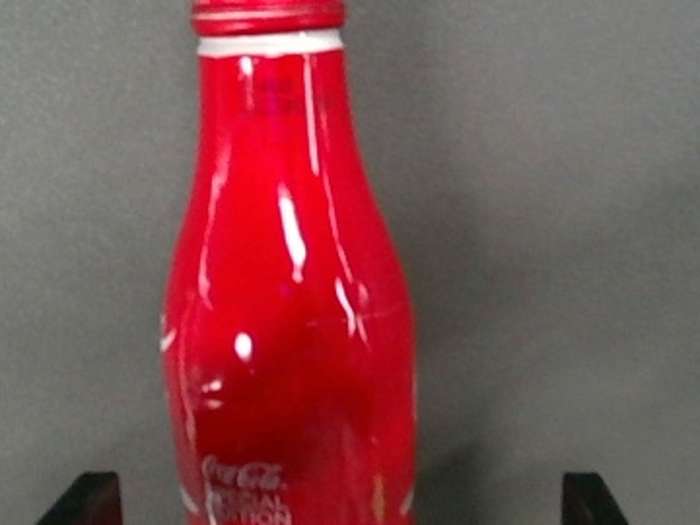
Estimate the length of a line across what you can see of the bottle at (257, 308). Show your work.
Actual span ≈ 4.6 cm
Edge pixels: (163, 309), (408, 307)
Span in the image = sqrt((408 - 163)^2 + (309 - 307)^2) = 245 px
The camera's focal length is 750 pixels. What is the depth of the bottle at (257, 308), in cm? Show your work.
Depth = focal length * actual span / span in the image = 750 * 4.6 / 245 = 14.1 cm
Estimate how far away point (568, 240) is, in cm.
17.3
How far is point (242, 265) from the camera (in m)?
0.13
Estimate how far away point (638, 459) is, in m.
0.19
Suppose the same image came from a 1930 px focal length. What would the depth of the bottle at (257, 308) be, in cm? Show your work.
Depth = focal length * actual span / span in the image = 1930 * 4.6 / 245 = 36.2 cm
